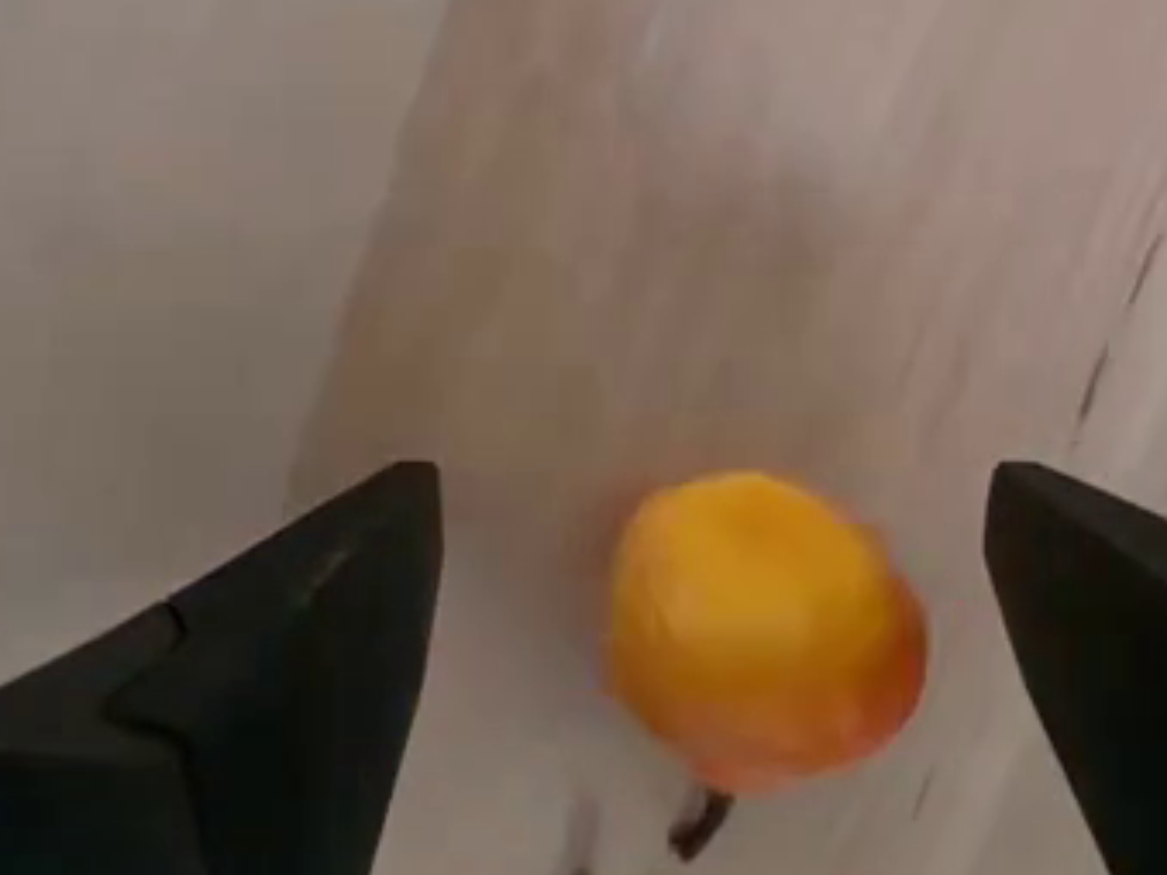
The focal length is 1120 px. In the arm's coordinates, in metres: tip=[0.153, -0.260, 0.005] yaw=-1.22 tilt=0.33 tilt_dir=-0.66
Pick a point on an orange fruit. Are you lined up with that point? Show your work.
Orange fruit: at (765, 628)
Going straight down, the gripper lands at: (724, 522)
Error right in the picture: about -0.001 m
Error up in the picture: about -0.006 m
Picture right, in the arm's axes = (cos(yaw), sin(yaw)) = (cos(-1.22), sin(-1.22)) = (0.344, -0.939)
Picture up, in the arm's axes = (-sin(yaw), cos(yaw)) = (0.939, 0.344)
Move = error right * picture right + error up * picture up = -0.001 * (0.344, -0.939) + (-0.006) * (0.939, 0.344) = (-0.006, -0.001) m
Goal = tip + move = (0.153, -0.260) + (-0.006, -0.001) = (0.147, -0.261) m
Length of the move = sqrt((-0.006)^2 + (-0.001)^2) = 0.006 m
Lined up (within 0.02 m)? 0.006 < 0.02, so yes
